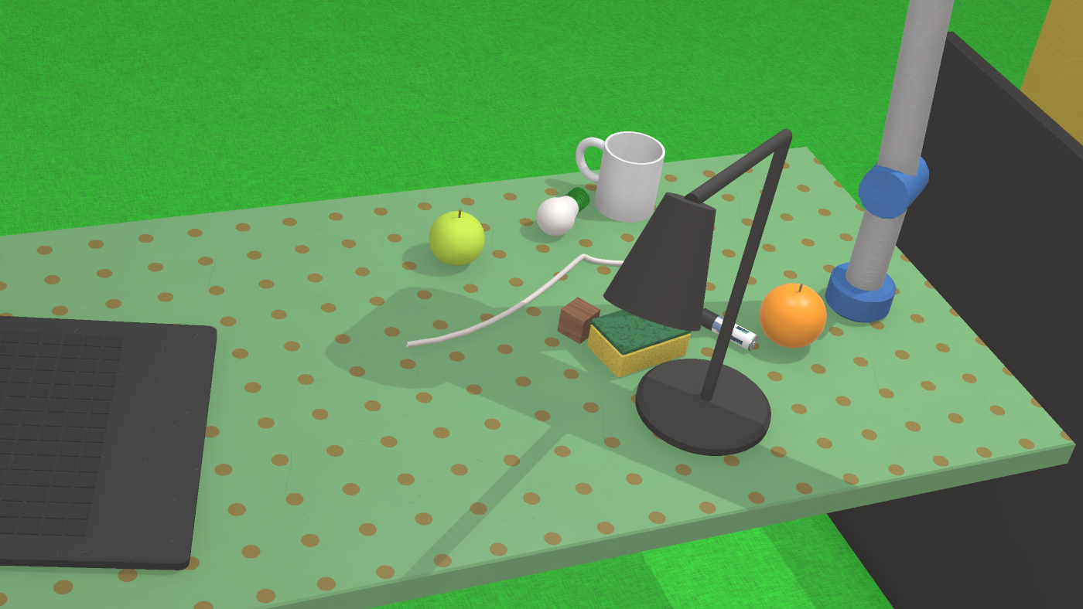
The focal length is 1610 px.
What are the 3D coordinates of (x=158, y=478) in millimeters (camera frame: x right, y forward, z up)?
(-335, 1409, -152)

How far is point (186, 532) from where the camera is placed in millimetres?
1362

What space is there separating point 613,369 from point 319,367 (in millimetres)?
291

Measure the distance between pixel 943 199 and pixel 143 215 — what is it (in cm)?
141.1

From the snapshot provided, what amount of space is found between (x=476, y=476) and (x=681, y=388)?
23.8 cm

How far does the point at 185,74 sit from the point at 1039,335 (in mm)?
1875

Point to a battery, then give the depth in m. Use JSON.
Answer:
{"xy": [739, 332], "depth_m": 1.674}

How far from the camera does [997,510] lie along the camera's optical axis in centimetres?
202.5

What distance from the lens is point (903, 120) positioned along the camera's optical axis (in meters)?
1.610

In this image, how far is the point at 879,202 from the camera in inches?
65.27

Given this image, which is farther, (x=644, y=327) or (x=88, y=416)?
(x=644, y=327)

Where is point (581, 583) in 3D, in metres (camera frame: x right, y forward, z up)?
(0.055, 2.240, -0.387)

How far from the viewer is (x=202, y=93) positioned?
312.8 centimetres

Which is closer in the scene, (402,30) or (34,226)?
(34,226)

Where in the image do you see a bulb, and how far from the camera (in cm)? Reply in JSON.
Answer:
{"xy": [561, 212], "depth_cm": 177.2}

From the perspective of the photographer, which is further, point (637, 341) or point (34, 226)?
point (34, 226)

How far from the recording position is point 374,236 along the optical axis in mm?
1756

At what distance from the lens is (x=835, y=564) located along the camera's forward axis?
2.332 m

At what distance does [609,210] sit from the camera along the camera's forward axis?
1836 millimetres
